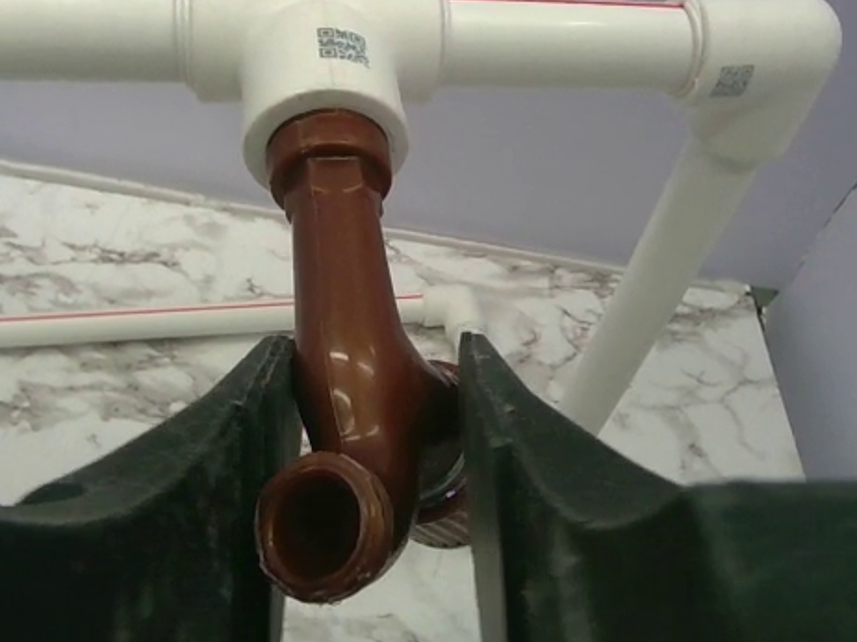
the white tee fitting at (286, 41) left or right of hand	left
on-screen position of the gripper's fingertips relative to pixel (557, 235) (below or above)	below
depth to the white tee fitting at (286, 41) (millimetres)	161
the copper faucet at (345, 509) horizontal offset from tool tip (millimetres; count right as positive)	-3
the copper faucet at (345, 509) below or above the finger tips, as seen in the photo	below
